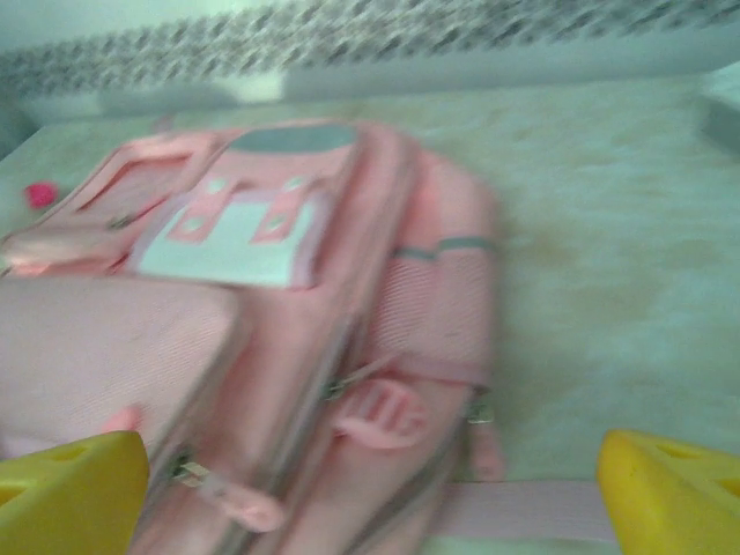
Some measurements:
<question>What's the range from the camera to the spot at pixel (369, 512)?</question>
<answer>approximately 18.8cm</answer>
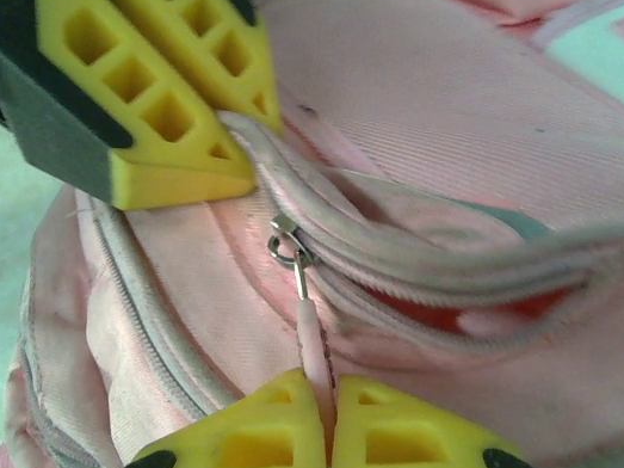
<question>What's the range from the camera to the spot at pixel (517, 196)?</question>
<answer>approximately 12.7cm</answer>
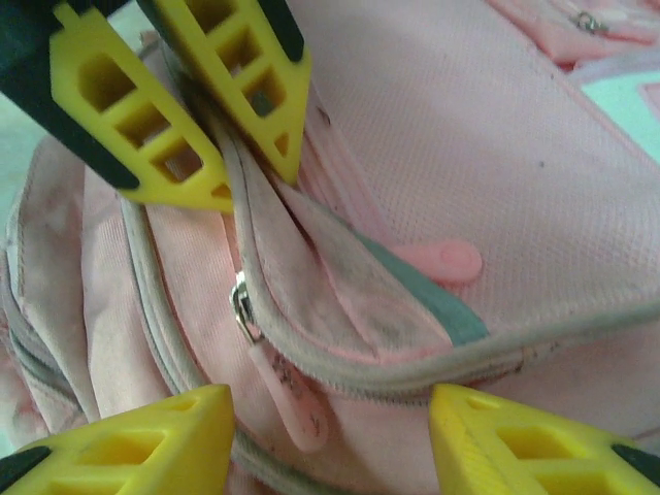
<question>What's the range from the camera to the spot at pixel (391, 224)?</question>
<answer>approximately 12.2cm</answer>
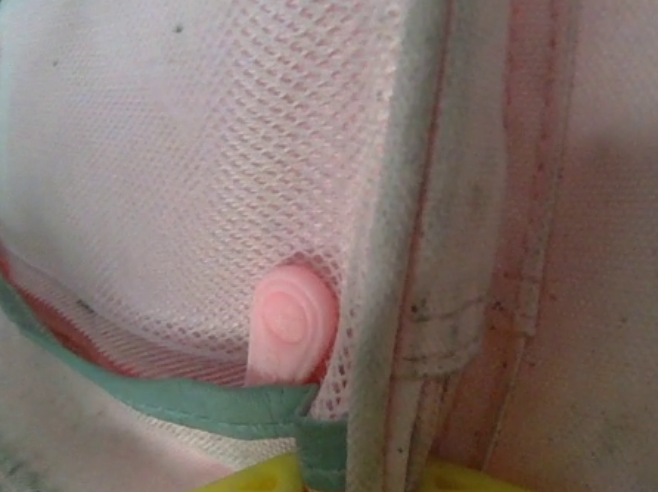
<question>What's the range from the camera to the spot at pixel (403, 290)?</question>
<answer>approximately 7.0cm</answer>
